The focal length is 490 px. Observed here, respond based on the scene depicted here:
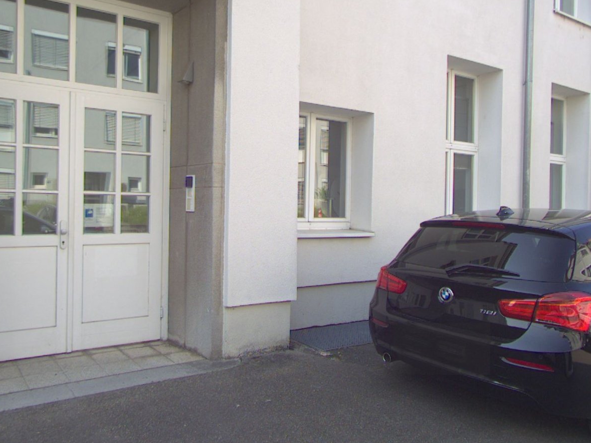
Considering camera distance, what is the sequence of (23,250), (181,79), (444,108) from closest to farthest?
(23,250), (181,79), (444,108)

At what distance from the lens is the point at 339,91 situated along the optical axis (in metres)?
5.91

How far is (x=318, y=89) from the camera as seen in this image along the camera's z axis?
5728 millimetres

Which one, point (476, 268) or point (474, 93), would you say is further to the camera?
point (474, 93)

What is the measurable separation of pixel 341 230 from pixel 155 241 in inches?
98.9

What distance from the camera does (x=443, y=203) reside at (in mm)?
7929

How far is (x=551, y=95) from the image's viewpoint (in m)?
9.99

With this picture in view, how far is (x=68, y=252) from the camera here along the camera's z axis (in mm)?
4291

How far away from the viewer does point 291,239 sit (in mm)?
4900

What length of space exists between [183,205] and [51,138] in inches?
52.5

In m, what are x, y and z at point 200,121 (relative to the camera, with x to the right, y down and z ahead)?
(-0.88, -0.89, 4.47)

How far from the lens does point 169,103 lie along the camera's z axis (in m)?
4.84

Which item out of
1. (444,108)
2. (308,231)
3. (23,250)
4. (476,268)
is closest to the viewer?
(476,268)

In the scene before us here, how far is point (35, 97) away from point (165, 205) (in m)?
1.55

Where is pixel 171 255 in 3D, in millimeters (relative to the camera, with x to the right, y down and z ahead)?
(-1250, 331, 4841)

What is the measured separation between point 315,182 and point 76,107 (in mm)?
3083

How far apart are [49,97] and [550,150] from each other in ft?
30.7

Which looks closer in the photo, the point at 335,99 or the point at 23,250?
the point at 23,250

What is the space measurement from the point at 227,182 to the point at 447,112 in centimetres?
477

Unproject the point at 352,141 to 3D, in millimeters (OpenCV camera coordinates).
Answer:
(727, -1007, 6565)

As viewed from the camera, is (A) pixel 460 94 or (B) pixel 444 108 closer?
(B) pixel 444 108

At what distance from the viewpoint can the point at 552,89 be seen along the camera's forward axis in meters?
9.81

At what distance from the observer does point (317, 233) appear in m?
5.75
